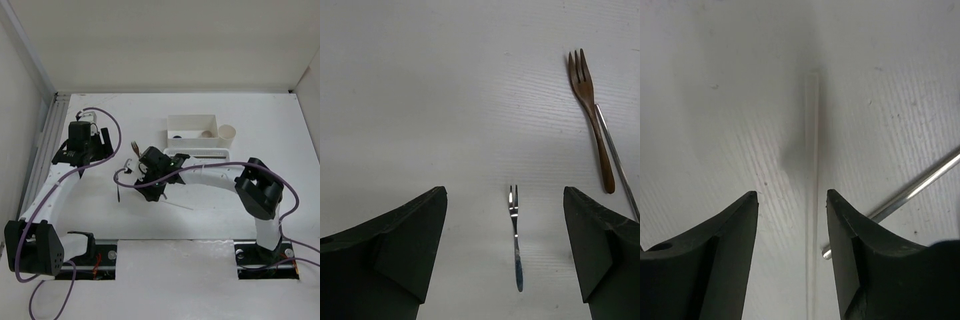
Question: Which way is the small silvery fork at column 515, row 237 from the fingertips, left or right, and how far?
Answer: Right: 0.3 in

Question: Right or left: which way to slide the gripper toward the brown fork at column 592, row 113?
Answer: Right

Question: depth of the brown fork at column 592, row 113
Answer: 11.4 in

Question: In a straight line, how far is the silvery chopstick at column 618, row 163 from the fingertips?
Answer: 8.0 in

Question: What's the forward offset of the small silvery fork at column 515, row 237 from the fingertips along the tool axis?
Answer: 1.5 in

